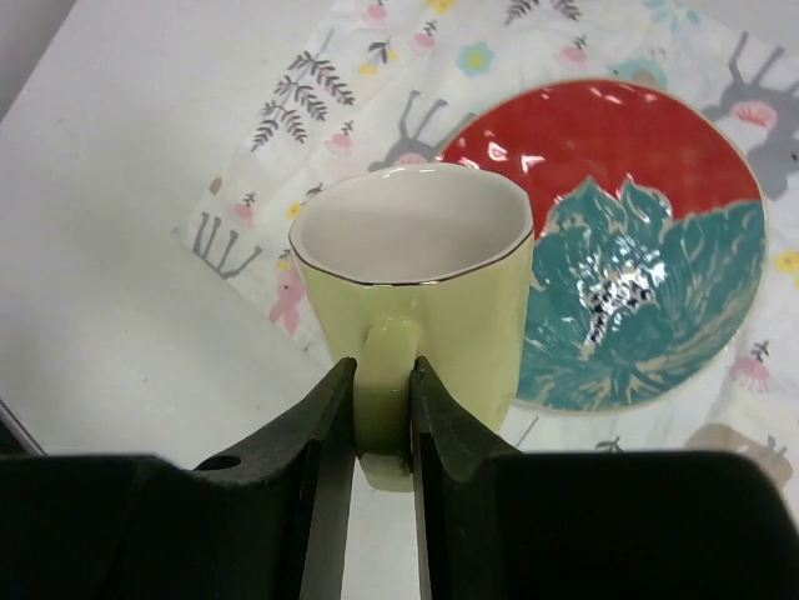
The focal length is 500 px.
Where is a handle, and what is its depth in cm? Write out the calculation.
Pixel: (381, 405)
Endpoints: (354, 403), (409, 406)
Span in the image = √((409 − 354)² + (406 − 403)²) = 55 px
Physical span ≈ 1.2 cm
Distance = focal length × physical span / span in the image = 500 × 1.2 / 55 = 10.9 cm
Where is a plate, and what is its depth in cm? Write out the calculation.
Pixel: (651, 215)
Endpoints: (570, 82), (669, 389)
Span in the image = √((669 − 570)² + (389 − 82)²) = 323 px
Physical span ≈ 20.2 cm
Distance = focal length × physical span / span in the image = 500 × 20.2 / 323 = 31.3 cm
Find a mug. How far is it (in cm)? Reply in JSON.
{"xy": [415, 255], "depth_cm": 20.0}
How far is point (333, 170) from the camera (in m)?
0.38
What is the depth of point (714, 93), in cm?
31.3
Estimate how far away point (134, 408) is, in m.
0.41
